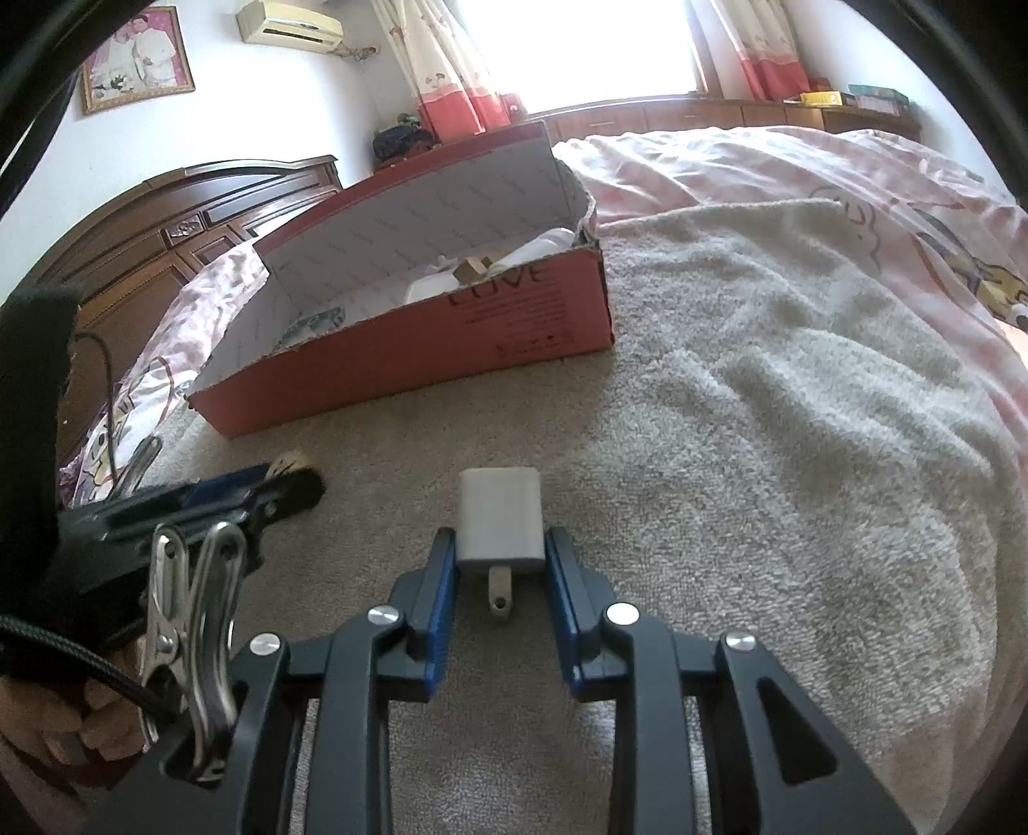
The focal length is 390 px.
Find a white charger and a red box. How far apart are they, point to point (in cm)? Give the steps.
White charger: at (501, 500), depth: about 11.5 cm
Red box: at (351, 256), depth: about 30.1 cm
Gap across the image: about 21.9 cm
Depth gap = 30.1 - 11.5 = 18.6 cm
Total distance = sqrt(gap across the image^2 + depth gap^2) = sqrt(21.9^2 + 18.6^2) = 28.7 cm
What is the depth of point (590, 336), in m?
0.169
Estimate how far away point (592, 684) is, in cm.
6.3
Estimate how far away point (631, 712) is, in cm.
5.0
